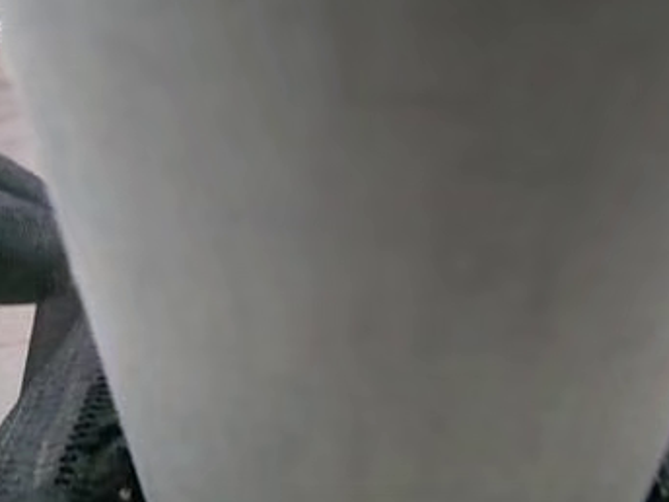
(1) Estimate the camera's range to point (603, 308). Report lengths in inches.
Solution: Approx. 2.0 in
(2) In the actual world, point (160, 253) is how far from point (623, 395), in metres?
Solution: Approx. 0.033 m
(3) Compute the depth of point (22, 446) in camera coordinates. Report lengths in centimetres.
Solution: Approx. 6.2 cm
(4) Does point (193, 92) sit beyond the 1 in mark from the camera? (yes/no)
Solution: Yes
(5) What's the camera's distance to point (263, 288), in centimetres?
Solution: Approx. 4.9 cm
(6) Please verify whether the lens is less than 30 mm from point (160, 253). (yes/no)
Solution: No
